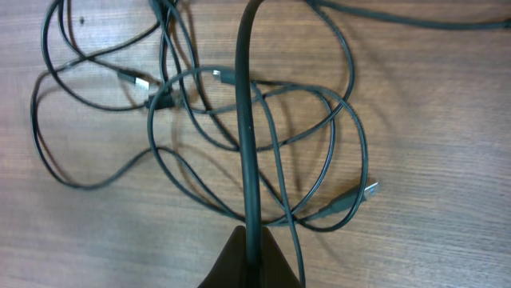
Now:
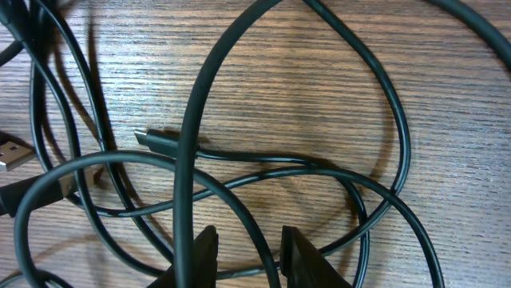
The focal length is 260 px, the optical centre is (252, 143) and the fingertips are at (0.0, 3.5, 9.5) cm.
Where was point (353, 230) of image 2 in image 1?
[325, 118]
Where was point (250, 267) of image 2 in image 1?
[270, 145]
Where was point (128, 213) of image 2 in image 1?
[208, 111]
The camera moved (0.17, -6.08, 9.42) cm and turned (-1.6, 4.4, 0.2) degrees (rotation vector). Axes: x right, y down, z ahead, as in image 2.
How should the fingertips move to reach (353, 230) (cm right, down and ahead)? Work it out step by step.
Same point in image 1: (325, 118)
Lens distortion: small
Corrected for the turn = (325, 118) rotated by (1.6, -4.4, -0.2) degrees = (304, 111)
Shift in y = 111 − 230 = -119 px
Pixels from centre = 111 − 143 = -32 px
Depth = (focal length × move down − pixels from centre × move ahead) ÷ shift = (260 × (-6.08) − (-32) × 9.42) ÷ (-119) = (-1580.8 − (-301.44)) ÷ (-119) = -1279.36 ÷ (-119) = 10.8 cm
Right of the camera = (x − centre x) × depth ÷ focal length = (353 − 252) × 10.8 ÷ 260 = 4.2 cm
Down from the camera = (y − centre y) × depth ÷ focal length = (230 − 143) × 10.8 ÷ 260 = 3.6 cm
From the fingertips = (right, down, depth) − fingertips = (4.2, 3.6, 10.8) − (0.0, 3.5, 9.5) = (4.2, 0.1, 1.3) cm
Between the fingers? maybe
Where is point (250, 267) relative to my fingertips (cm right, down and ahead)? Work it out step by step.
Same point in image 1: (270, 145)
Lens distortion: small
Corrected for the turn = (270, 145) rotated by (1.6, -4.4, -0.2) degrees = (250, 138)
Shift in y = 138 − 267 = -129 px
Pixels from centre = 138 − 143 = -5 px
Depth = (focal length × move down − pixels from centre × move ahead) ÷ shift = (260 × (-6.08) − (-5) × 9.42) ÷ (-129) = (-1580.8 − (-47.1)) ÷ (-129) = -1533.7 ÷ (-129) = 11.9 cm
Right of the camera = (x − centre x) × depth ÷ focal length = (250 − 252) × 11.9 ÷ 260 = -0.1 cm
Down from the camera = (y − centre y) × depth ÷ focal length = (267 − 143) × 11.9 ÷ 260 = 5.7 cm
From the fingertips = (right, down, depth) − fingertips = (-0.1, 5.7, 11.9) − (0.0, 3.5, 9.5) = (-0.1, 2.2, 2.4) cm
Between the fingers? no
